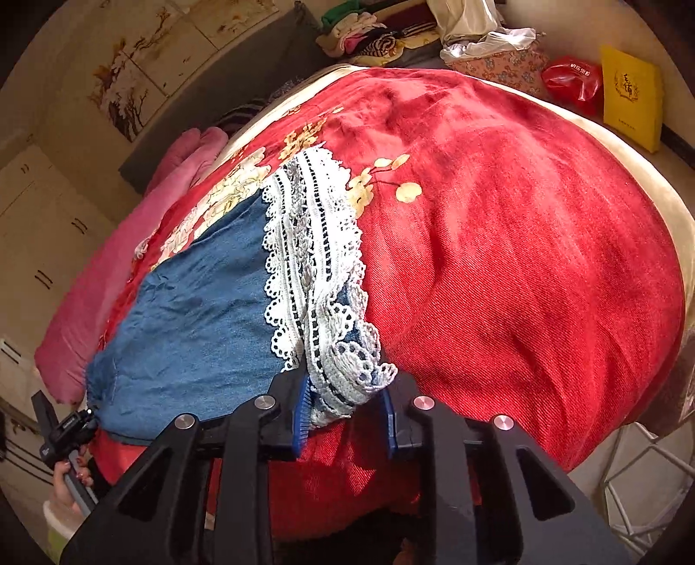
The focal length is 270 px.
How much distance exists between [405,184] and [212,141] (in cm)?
159.5

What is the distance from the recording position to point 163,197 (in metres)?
0.82

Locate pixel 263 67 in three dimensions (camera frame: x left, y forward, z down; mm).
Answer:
(618, 1426, -1638)

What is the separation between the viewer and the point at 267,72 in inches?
57.11

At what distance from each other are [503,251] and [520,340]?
1.52 inches

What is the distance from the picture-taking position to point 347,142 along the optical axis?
228mm

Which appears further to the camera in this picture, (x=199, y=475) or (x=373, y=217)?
(x=373, y=217)

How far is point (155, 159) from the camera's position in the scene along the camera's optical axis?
68.88 inches

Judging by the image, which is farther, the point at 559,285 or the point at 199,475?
the point at 559,285

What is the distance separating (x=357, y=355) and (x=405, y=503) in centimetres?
6.3

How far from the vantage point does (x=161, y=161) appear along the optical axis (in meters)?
1.21

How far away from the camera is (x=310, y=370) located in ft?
0.33

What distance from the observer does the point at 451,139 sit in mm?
152

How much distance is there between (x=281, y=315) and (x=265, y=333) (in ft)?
0.05

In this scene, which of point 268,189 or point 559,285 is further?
point 268,189

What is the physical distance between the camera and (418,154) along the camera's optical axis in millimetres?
163

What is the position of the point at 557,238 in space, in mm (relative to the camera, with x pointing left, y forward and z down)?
(-90, 85, -20)
